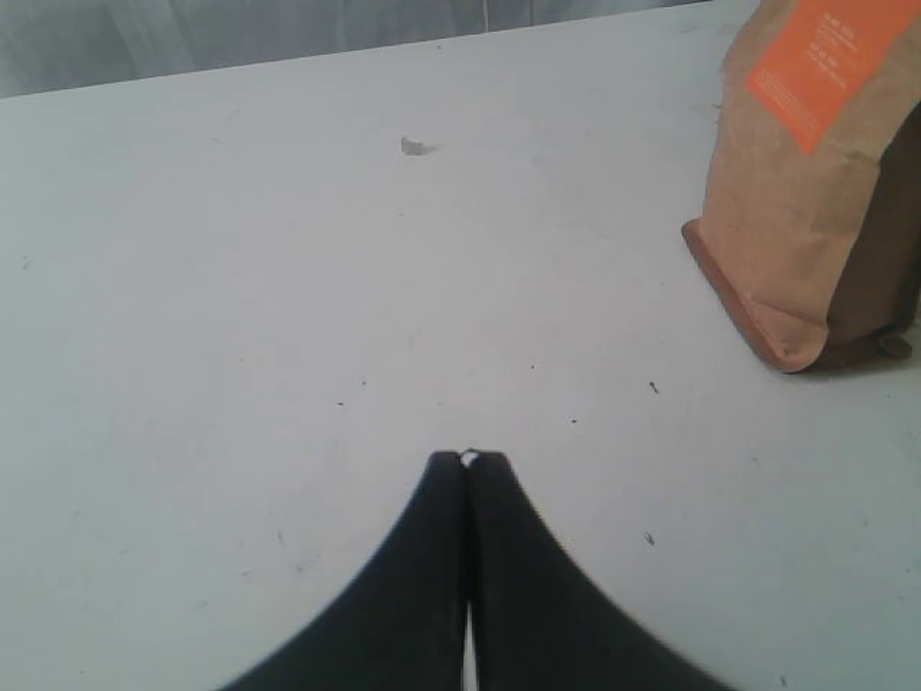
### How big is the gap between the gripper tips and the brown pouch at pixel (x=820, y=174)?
21.9 centimetres

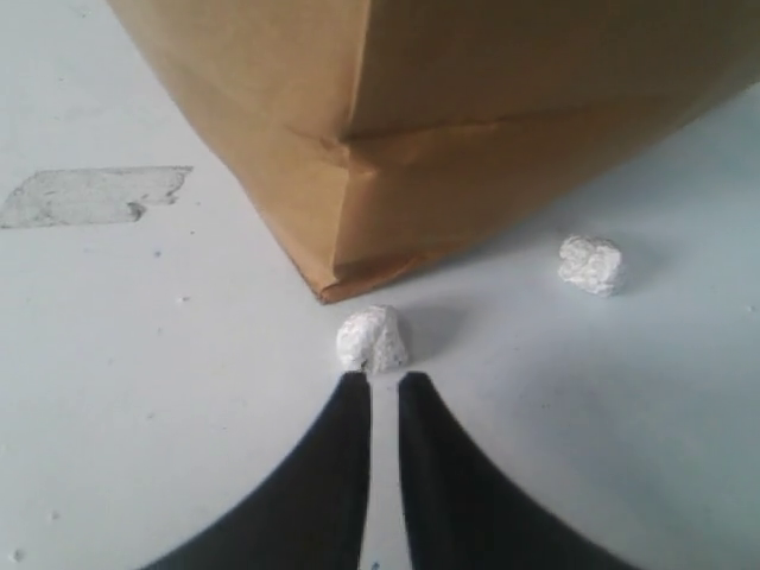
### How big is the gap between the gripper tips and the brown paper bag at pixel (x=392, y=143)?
5.5 centimetres

